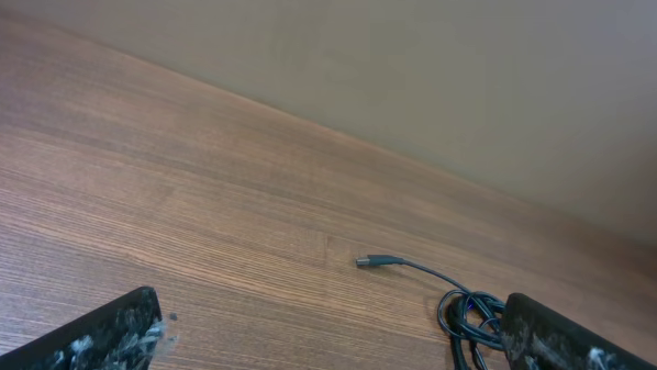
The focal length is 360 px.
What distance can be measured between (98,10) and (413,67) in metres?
0.486

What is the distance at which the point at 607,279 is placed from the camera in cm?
55.2

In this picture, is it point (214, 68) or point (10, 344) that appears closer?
point (10, 344)

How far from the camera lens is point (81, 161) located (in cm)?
33.3

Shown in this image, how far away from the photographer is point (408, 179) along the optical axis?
571 mm

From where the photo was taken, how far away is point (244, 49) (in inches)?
22.07

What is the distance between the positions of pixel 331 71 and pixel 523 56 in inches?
12.22

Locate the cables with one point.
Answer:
(467,313)

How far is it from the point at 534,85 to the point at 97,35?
2.308ft

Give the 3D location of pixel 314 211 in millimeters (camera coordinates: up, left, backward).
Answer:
(-30, 16, -409)

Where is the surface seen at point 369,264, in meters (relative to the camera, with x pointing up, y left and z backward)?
(-0.081, -0.042, -0.366)

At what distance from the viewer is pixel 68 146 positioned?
342 millimetres

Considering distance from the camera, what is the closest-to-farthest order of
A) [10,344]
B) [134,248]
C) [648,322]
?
[10,344]
[134,248]
[648,322]

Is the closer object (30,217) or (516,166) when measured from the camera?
(30,217)

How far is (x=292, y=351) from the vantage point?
0.853 ft

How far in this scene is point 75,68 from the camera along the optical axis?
459 mm

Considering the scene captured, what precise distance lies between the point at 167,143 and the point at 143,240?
0.152 meters

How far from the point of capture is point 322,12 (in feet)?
1.741
